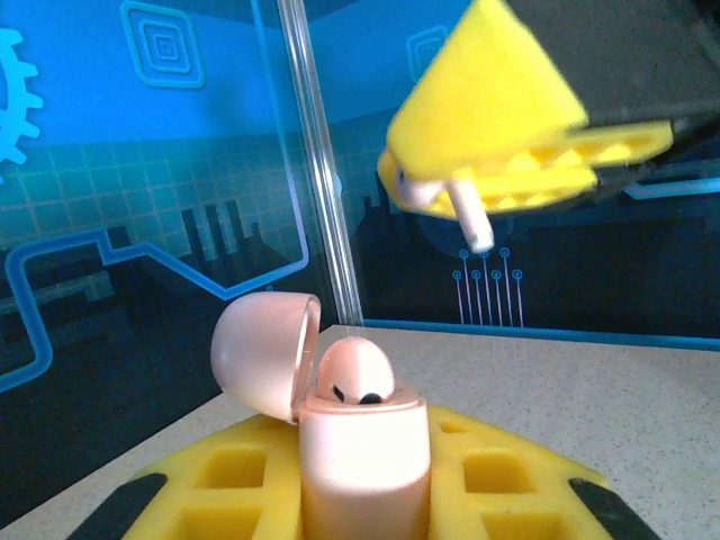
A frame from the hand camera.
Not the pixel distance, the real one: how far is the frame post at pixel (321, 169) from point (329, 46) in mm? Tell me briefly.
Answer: 228 millimetres
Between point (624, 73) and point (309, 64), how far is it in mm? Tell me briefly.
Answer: 853 millimetres
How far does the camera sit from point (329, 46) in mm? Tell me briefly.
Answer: Looks like 824 millimetres.
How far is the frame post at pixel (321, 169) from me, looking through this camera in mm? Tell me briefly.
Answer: Somewhere near 884 millimetres.
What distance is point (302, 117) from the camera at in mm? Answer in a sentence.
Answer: Its depth is about 866 millimetres.
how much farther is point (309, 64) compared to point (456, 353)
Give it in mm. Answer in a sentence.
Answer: It's 151 millimetres deeper.
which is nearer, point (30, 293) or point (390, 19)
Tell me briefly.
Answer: Going with point (30, 293).
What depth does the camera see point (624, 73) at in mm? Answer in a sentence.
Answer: The depth is 85 millimetres.
